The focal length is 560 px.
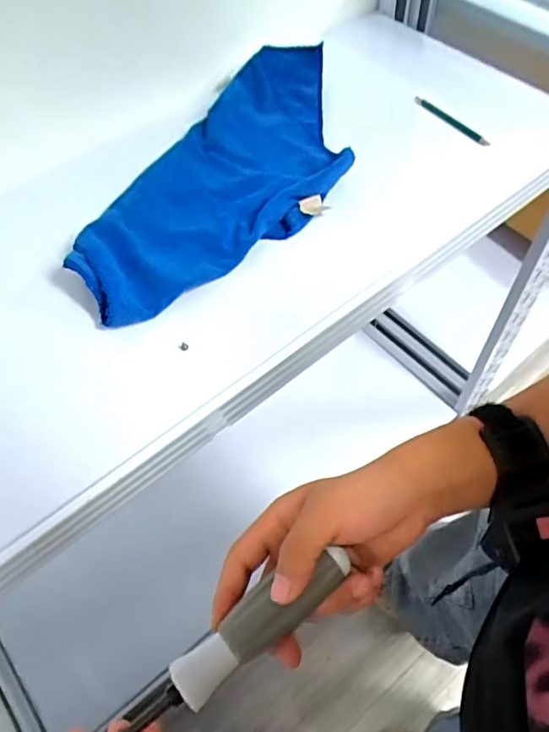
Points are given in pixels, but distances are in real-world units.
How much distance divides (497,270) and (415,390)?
395 mm

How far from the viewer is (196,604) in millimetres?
1377

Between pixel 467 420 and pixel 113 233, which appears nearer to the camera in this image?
pixel 467 420

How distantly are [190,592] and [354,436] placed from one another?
559 millimetres

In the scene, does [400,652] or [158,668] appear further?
[158,668]

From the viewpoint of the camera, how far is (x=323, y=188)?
2.006 feet

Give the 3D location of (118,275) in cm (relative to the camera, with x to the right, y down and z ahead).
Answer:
(-15.7, -9.2, 56.0)

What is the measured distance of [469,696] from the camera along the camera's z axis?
47.3cm

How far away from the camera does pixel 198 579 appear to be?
1.374 m

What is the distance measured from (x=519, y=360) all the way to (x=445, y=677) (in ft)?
2.704

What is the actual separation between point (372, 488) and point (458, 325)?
53.35 inches

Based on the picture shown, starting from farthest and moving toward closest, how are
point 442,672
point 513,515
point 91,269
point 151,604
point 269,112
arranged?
point 151,604 > point 442,672 > point 269,112 > point 91,269 > point 513,515

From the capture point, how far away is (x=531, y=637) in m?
0.318

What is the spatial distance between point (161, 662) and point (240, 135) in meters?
1.215

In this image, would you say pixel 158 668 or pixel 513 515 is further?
pixel 158 668

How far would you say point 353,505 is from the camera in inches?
12.34

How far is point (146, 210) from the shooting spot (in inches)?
24.03

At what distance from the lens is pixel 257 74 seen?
72.6 cm

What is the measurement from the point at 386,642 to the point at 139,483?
35.77 inches

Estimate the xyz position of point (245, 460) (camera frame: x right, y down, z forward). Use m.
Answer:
(-0.070, 0.226, 1.330)

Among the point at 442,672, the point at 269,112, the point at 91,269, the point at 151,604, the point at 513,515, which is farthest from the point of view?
the point at 151,604

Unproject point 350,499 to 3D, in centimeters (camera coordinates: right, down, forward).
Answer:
(4.3, 7.6, 31.5)

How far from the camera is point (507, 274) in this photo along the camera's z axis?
146.4cm
